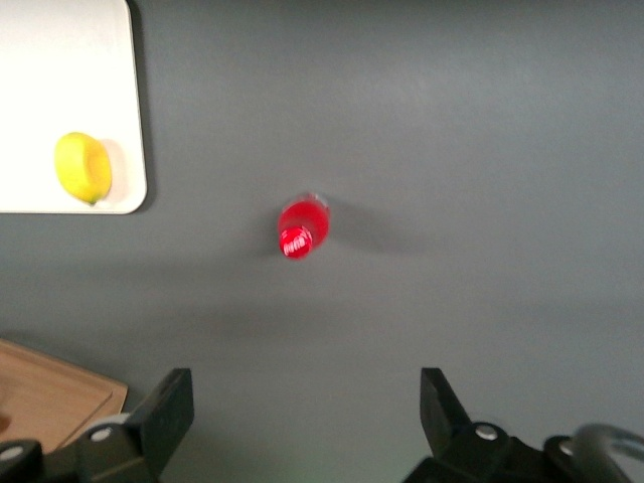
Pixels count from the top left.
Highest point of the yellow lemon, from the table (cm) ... 4.4
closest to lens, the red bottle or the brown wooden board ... red bottle
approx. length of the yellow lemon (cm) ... 8.4
